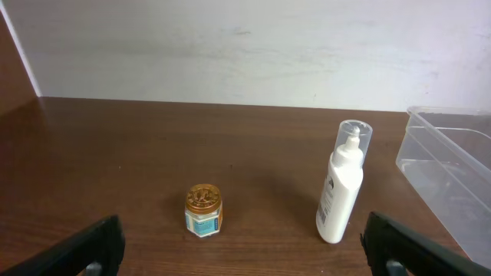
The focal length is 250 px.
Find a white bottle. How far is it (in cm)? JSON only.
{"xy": [341, 188], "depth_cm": 23.8}
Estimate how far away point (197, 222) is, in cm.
27.2
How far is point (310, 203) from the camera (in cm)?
34.3
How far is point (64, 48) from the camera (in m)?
0.59
